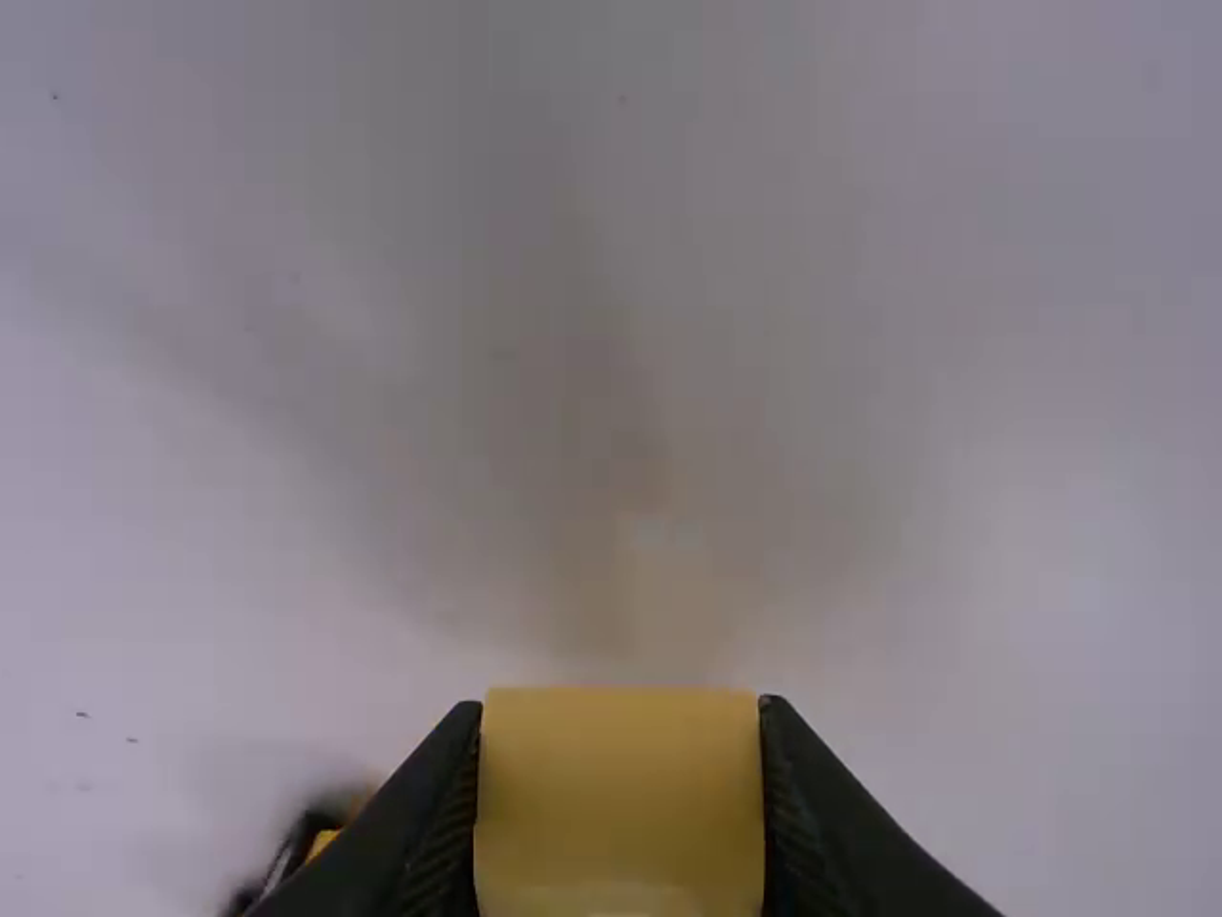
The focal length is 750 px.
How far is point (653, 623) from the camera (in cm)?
12.3
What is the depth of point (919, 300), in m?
0.089
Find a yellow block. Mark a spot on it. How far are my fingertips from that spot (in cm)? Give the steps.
Where the fingertips would meet: pixel (618, 742), depth ~ 9.5 cm
Yellow block: pixel (621, 797), depth ~ 7.9 cm
Ahead = object depth - fingertip depth = 7.9 - 9.5 = -1.6 cm
Right of the fingertips ~ 0.0 cm
Down from the fingertips ~ 0.0 cm
Distance = sqrt(ahead**2 + right**2 + down**2) = sqrt((-1.6)**2 + 0.0**2 + 0.0**2) = 1.6 cm
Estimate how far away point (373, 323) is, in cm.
9.5
